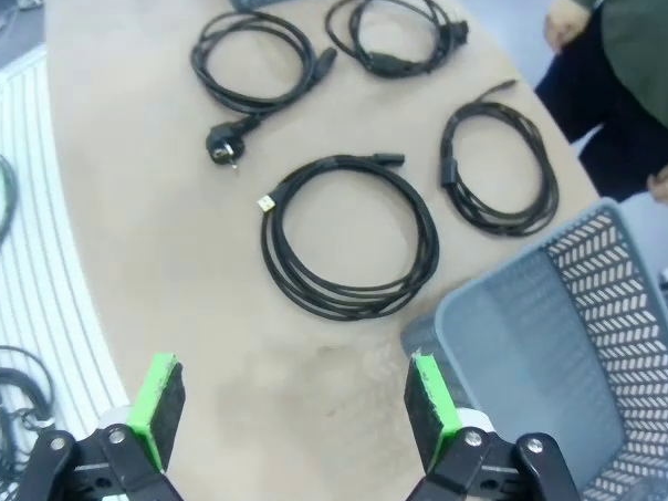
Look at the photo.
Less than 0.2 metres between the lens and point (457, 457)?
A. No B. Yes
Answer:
B.
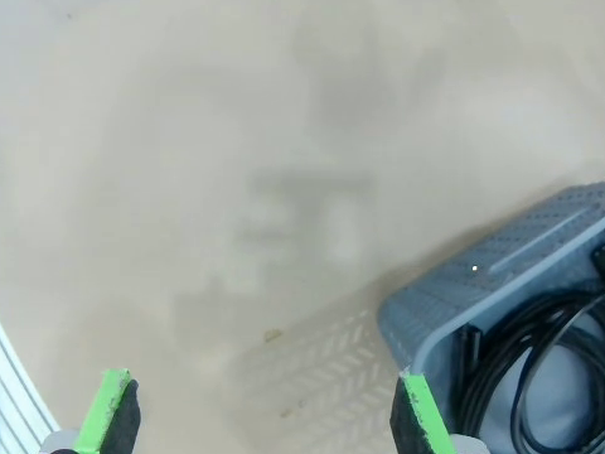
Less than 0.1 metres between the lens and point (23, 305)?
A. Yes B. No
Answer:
B.
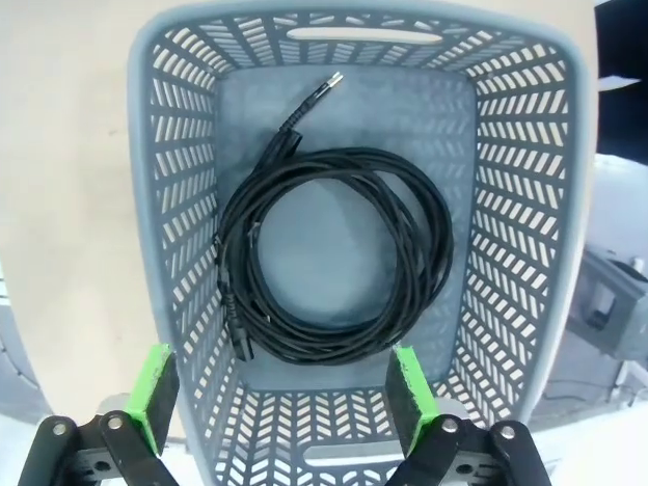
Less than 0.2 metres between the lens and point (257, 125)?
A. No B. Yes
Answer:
A.
